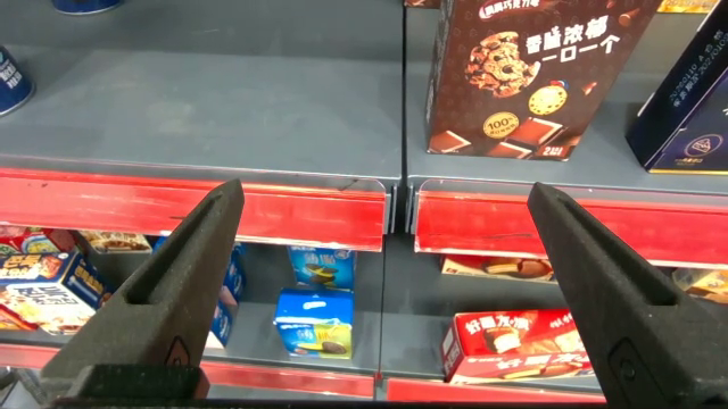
<question>whats closer to the camera the spot at column 486, row 109 or the spot at column 429, row 353</question>
<answer>the spot at column 486, row 109</answer>
<question>Estimate depth: the spot at column 349, row 203.</question>
<answer>about 23.5 cm</answer>
<question>How much distance separates the camera from the spot at column 596, row 333?</question>
<answer>about 8.9 cm</answer>
